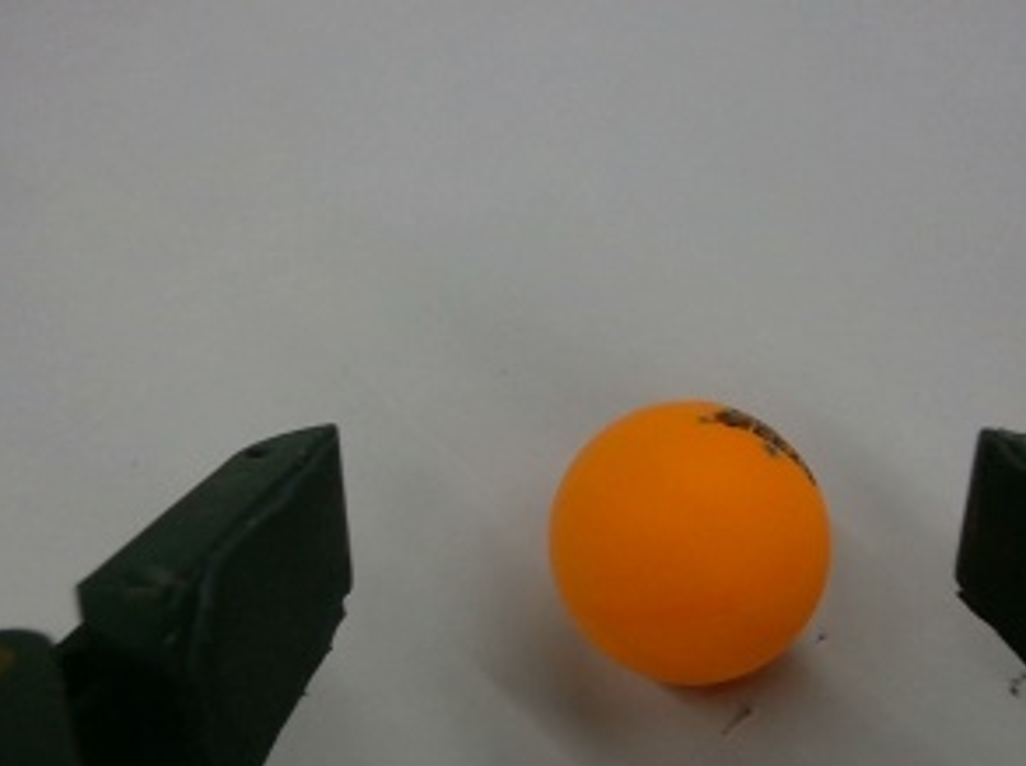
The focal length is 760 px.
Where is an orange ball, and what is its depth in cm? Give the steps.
Position in the image: (688, 515)
Opposite edges: (689, 403), (689, 683)
Size in pixels = 683 − 403 = 280 px
Real size ≈ 3.8 cm
Distance from the camera = focal length × real size / size in pixels = 760 × 3.8 / 280 = 10.3 cm
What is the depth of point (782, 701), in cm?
12.2
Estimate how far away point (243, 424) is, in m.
0.14
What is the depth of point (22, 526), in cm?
13.1
